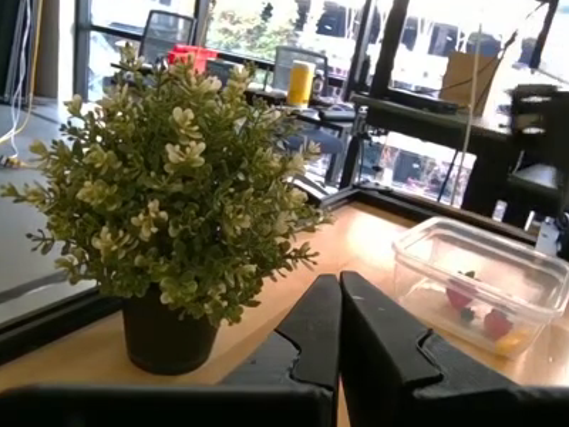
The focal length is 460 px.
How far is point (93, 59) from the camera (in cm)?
424.7
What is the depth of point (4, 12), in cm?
362.6
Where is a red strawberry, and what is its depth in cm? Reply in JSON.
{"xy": [497, 325], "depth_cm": 43.0}
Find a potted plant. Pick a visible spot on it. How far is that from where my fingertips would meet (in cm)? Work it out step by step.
Where the fingertips would meet: pixel (337, 296), depth ≈ 11.0 cm
Potted plant: pixel (168, 198), depth ≈ 24.7 cm
Forward = object depth − fingertip depth = 24.7 − 11.0 = 13.7 cm
Right of the fingertips ≈ -7.8 cm
Down from the fingertips ≈ -2.8 cm
Distance = √(forward² + right² + down²) = √(13.7² + (-7.8)² + (-2.8)²) = 16.0 cm
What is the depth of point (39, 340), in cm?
33.3
